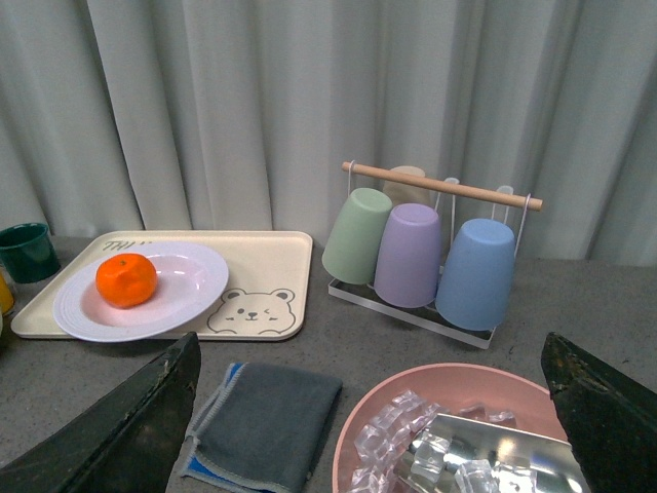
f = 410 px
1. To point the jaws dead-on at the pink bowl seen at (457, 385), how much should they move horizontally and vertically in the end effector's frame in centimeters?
Centering the claw on the pink bowl means moving it 10.0 cm to the right and 20.2 cm down.
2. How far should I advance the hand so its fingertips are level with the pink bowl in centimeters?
Ignoring sideways offset, the pink bowl is ahead of the fingertips along the approach axis by 16.7 cm.
